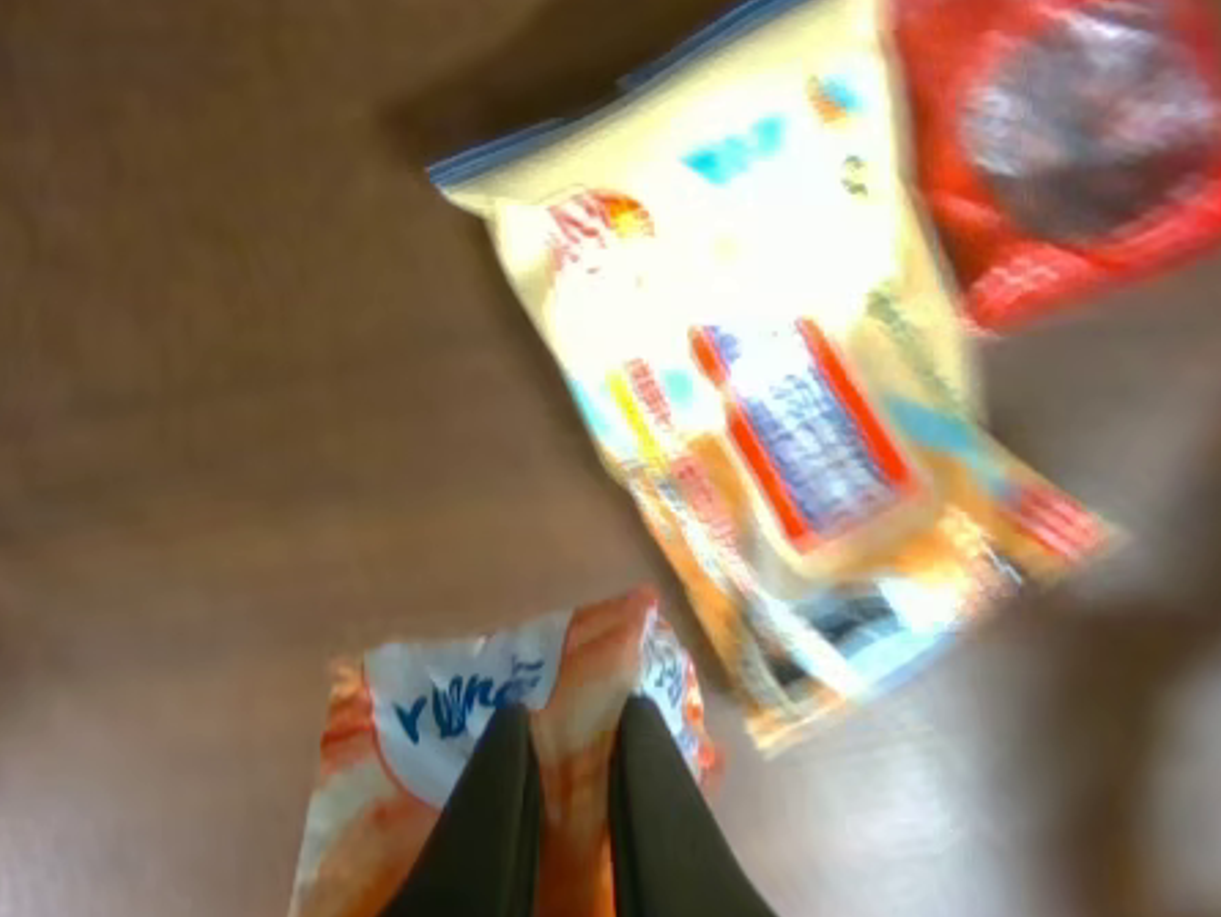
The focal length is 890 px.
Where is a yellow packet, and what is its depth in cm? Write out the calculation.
Location: (713, 242)
Endpoints: (653, 67), (967, 619)
Span in pixels = √((967 − 653)² + (619 − 67)²) = 635 px
Real span ≈ 18.2 cm
Depth = focal length × real span ÷ span in pixels = 890 × 18.2 ÷ 635 = 25.5 cm
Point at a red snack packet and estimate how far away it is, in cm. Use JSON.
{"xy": [1090, 176], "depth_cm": 26.9}
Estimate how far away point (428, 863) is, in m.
0.062
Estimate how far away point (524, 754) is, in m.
0.081
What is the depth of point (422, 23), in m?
0.260
